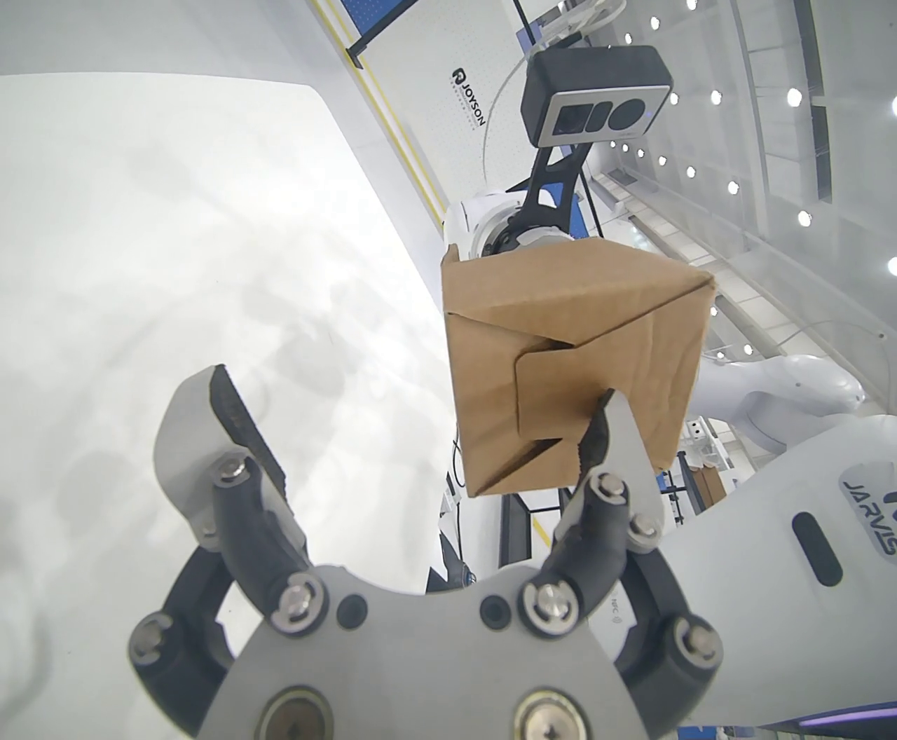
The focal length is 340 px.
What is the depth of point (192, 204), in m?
0.282
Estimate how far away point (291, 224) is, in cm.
38.9
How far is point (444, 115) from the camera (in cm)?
247.4
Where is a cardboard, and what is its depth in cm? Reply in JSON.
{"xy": [546, 327], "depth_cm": 10.1}
